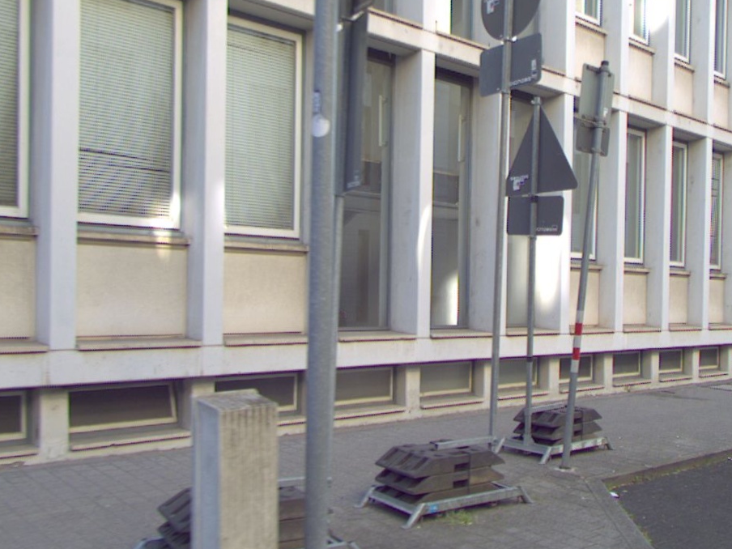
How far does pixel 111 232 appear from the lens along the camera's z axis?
662 centimetres

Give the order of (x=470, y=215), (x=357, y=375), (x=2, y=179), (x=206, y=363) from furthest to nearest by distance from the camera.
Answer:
1. (x=470, y=215)
2. (x=357, y=375)
3. (x=206, y=363)
4. (x=2, y=179)

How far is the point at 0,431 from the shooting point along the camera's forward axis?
20.0 ft

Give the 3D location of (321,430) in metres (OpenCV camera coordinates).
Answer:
(-0.43, 1.45, 7.71)

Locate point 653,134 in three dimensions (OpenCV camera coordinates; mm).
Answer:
(4365, -2031, 12215)

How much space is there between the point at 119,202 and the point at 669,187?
8.48m

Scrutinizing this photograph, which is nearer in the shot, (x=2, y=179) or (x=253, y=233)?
(x=2, y=179)

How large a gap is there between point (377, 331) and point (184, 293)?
2.14 meters

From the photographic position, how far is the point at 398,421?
27.6 feet

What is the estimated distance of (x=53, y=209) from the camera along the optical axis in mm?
6123

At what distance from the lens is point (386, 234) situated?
903 centimetres

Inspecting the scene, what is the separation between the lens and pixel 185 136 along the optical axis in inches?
282

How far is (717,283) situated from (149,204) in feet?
34.7

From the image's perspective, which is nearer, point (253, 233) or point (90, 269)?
point (90, 269)

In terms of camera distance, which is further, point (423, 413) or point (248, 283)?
point (423, 413)

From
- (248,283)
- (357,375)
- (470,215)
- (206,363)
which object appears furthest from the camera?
(470,215)

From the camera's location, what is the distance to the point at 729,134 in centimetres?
1337

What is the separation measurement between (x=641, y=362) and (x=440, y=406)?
180 inches

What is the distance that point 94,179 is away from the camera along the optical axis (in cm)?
667

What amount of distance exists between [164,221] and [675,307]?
28.9ft

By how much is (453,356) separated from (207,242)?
3440mm

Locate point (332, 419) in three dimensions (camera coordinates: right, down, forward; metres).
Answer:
(-0.33, 1.41, 8.01)

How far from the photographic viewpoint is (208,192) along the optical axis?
22.9ft
